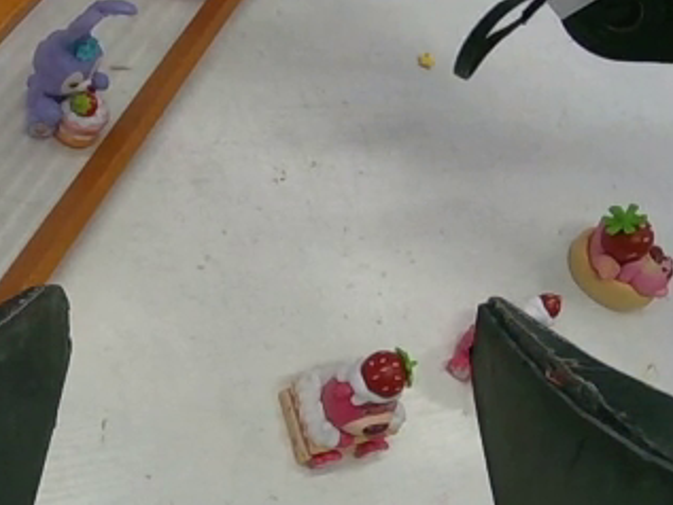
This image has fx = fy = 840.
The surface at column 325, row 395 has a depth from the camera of 39.1 cm.
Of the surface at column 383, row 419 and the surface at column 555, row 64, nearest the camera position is the surface at column 383, row 419.
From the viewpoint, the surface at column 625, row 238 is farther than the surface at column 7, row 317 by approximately 39.9 cm.
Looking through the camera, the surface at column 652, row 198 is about 62.5 cm away.
